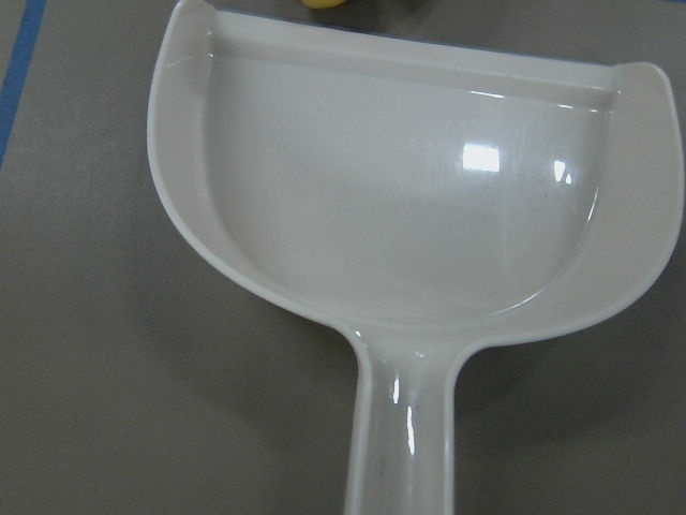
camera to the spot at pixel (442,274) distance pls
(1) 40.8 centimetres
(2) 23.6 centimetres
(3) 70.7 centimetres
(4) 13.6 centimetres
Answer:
2
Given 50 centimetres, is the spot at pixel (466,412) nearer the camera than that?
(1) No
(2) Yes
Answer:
2
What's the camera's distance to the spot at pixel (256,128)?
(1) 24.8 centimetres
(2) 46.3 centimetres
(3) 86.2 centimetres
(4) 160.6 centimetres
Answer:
1
